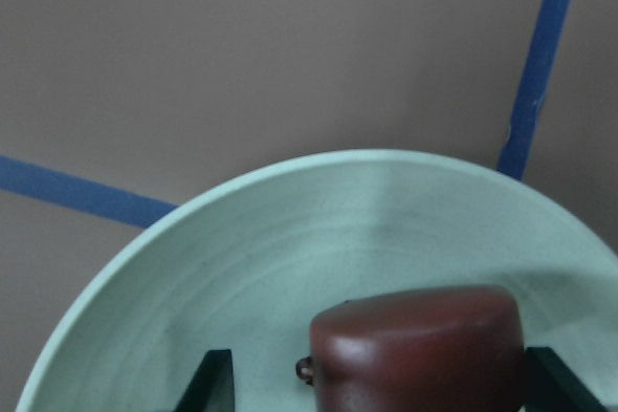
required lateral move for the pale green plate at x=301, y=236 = left
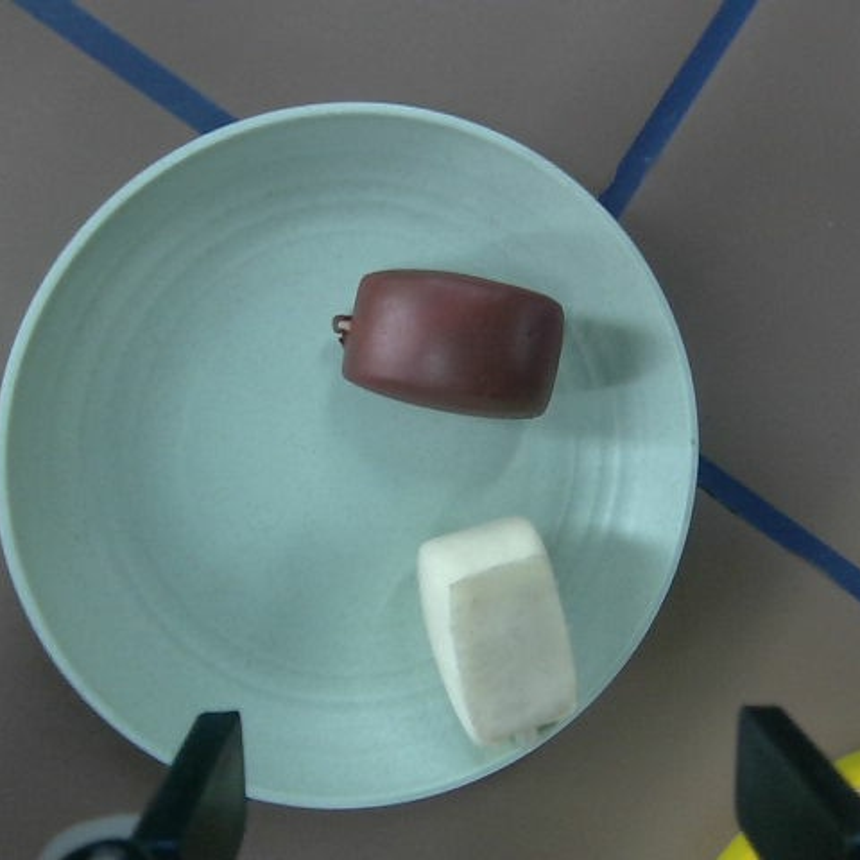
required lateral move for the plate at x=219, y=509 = left
